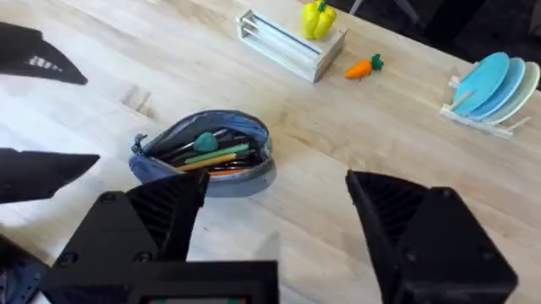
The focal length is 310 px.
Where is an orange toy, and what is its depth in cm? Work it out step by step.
Pixel: (361, 70)
Edge pixels: (345, 75), (380, 60)
Apparent size = sqrt((380 - 345)^2 + (75 - 60)^2) = 38 px
Real size ≈ 7.4 cm
Depth = focal length * real size / apparent size = 310 * 7.4 / 38 = 60.4 cm
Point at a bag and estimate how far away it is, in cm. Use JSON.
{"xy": [204, 122], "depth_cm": 49.6}
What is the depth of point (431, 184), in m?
0.543
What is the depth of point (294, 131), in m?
0.577
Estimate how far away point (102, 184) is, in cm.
54.6
